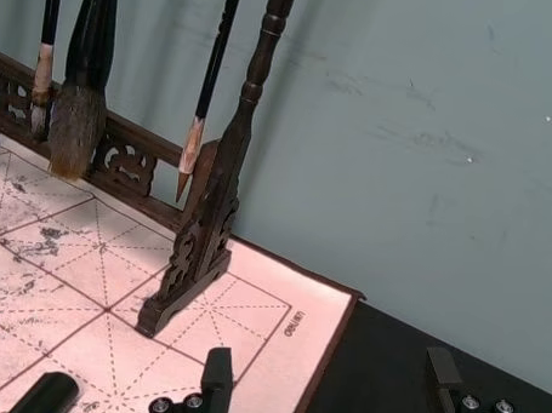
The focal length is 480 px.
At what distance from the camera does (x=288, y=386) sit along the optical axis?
1.022 feet

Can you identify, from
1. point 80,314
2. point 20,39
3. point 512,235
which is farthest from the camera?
point 20,39

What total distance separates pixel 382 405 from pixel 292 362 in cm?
6.8

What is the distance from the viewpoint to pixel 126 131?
0.329 metres

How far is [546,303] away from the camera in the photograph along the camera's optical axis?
1.247 ft

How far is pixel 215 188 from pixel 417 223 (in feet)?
0.605

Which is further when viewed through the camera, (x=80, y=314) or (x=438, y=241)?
(x=438, y=241)

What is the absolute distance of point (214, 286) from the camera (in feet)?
1.238

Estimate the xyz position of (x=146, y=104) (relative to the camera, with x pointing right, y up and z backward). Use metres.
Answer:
(-0.118, 0.093, -0.446)

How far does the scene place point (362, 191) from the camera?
1.327 ft

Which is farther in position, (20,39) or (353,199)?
(20,39)

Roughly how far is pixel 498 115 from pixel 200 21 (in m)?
0.253

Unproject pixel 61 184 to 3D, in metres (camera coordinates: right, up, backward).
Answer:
(-0.190, 0.019, -0.436)

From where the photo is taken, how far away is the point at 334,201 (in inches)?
16.34

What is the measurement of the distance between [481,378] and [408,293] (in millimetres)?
91

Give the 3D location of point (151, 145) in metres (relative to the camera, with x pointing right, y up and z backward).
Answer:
(-0.083, 0.040, -0.325)

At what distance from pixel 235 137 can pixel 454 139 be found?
0.180 m

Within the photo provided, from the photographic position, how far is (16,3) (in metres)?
0.472

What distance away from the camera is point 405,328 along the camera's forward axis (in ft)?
1.305

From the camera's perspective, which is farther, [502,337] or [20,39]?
[20,39]

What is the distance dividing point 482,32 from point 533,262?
187 millimetres

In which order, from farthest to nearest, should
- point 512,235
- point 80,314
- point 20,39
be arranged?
point 20,39, point 512,235, point 80,314

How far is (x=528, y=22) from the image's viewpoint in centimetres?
32.5
